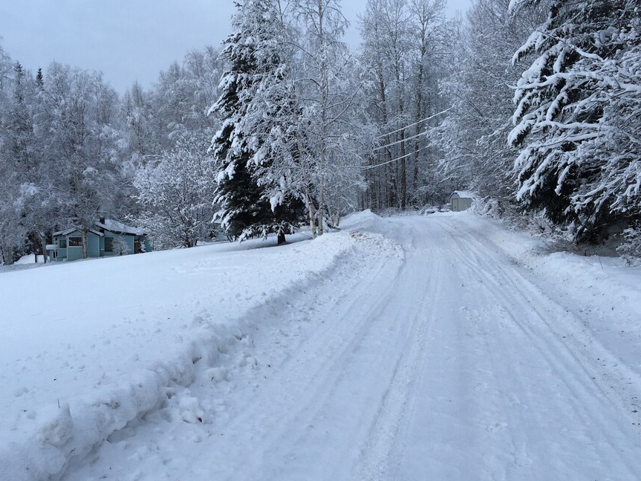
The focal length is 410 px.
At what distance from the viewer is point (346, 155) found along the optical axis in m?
15.8

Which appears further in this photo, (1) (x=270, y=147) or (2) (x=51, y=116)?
(2) (x=51, y=116)

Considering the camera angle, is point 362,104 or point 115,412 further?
point 362,104

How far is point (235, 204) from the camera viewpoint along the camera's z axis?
16.3 m

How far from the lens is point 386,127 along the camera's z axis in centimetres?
3394

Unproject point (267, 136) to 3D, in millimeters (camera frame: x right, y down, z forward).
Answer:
(-1914, -3652, 14719)

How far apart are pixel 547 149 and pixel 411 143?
3048cm

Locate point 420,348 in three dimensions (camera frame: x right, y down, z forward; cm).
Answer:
(122, 135, 523)

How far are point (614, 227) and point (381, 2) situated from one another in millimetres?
30348

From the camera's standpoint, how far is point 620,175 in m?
7.50

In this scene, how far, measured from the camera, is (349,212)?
3566 centimetres

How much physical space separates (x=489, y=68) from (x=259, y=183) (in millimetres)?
9742

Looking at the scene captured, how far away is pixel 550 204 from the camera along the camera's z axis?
35.7 feet

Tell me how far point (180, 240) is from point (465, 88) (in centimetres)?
1708

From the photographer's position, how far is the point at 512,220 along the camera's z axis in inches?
700

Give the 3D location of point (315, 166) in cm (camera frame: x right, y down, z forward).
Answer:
(-25, -270, 1555)

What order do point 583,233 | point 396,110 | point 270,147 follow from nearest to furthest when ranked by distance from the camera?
point 583,233 → point 270,147 → point 396,110

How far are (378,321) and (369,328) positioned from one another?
35cm

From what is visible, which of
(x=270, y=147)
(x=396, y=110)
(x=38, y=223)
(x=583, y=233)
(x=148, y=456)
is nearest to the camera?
(x=148, y=456)

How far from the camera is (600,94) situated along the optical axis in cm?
748

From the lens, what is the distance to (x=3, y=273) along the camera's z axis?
16.0m

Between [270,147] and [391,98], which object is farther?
[391,98]

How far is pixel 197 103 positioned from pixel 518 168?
31103 mm
